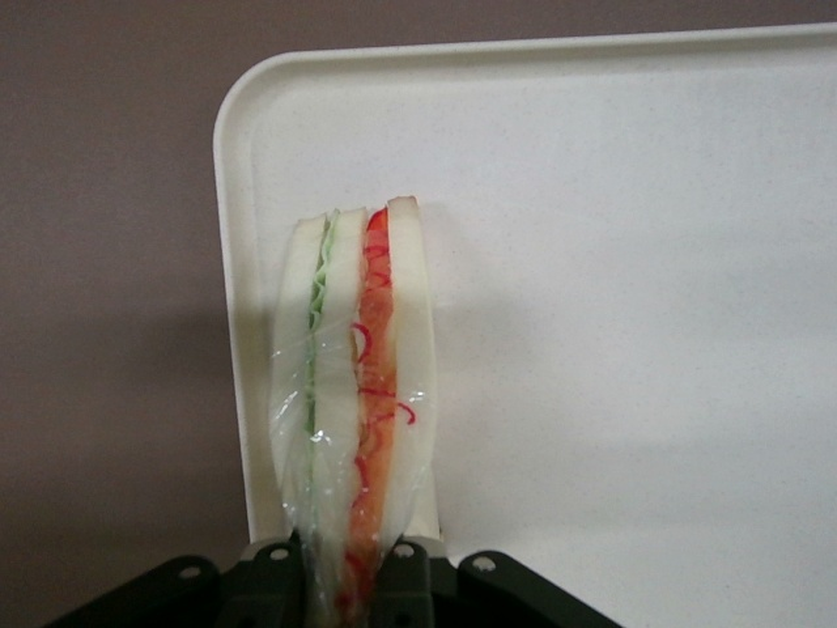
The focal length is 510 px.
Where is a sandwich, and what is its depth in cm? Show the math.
Pixel: (353, 393)
Endpoints: (268, 415), (435, 411)
Size in pixels = sqrt((435 - 268)^2 + (415 - 411)^2) = 167 px
Real size: about 5.1 cm
Distance from the camera = focal length * real size / size in pixels = 510 * 5.1 / 167 = 15.6 cm
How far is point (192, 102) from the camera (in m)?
0.203
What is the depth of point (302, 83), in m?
0.197
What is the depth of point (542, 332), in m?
0.207
